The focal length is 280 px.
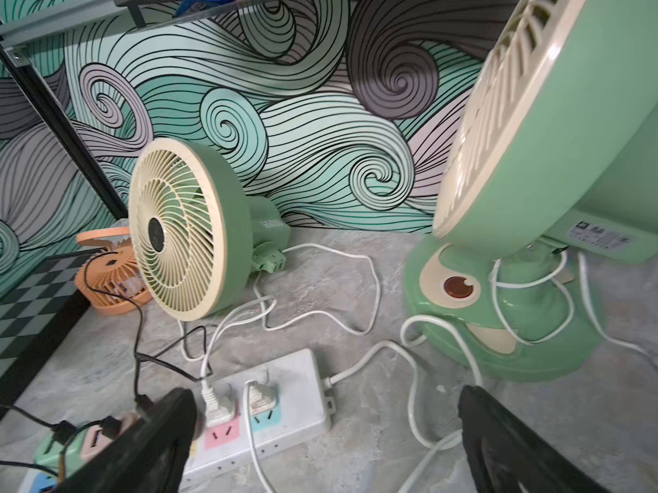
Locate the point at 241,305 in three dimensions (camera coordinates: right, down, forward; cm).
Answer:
(-14.1, 8.9, 44.5)

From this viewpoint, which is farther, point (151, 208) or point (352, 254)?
point (352, 254)

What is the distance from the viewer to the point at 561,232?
0.240 m

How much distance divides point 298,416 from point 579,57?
32.0 centimetres

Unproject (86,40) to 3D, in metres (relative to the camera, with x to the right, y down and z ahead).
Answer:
(-0.444, -0.352, 0.487)

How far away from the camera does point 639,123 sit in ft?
0.397

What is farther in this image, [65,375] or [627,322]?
[65,375]

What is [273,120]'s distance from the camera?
477mm

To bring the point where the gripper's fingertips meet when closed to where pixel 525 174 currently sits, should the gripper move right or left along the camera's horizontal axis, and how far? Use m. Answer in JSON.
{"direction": "right", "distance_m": 0.103}

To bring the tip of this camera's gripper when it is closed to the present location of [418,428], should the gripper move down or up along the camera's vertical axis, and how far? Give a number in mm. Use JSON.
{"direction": "down", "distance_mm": 122}

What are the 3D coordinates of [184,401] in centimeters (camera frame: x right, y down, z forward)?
(-4.9, 4.8, 9.2)

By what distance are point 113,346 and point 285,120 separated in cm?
44.2

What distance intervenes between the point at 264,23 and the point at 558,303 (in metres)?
0.511

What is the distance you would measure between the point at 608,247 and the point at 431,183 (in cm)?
25.3

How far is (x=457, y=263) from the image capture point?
384mm

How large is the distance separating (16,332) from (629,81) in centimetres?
71.5

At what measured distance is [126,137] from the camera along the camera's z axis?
60.4 centimetres

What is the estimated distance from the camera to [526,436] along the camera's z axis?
0.237 ft

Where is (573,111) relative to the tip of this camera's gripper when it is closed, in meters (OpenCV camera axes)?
(0.111, -0.106, 0.030)

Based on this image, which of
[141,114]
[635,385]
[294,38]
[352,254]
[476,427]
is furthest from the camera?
[141,114]

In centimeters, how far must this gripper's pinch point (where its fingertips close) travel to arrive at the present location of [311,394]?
22.6

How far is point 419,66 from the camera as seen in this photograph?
14.60 inches

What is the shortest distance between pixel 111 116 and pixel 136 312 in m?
0.406

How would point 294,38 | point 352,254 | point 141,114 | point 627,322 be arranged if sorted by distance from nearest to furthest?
point 627,322 < point 294,38 < point 352,254 < point 141,114

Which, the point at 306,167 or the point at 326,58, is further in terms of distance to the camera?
the point at 306,167

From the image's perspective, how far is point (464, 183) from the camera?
18.4cm

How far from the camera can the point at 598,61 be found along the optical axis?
11.7cm
